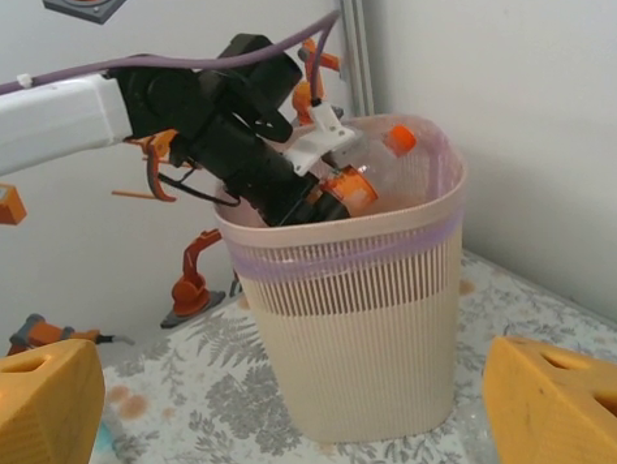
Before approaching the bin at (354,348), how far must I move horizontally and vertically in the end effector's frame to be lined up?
0.062 m right, 0.295 m down.
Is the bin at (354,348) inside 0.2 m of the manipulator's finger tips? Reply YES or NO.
NO.
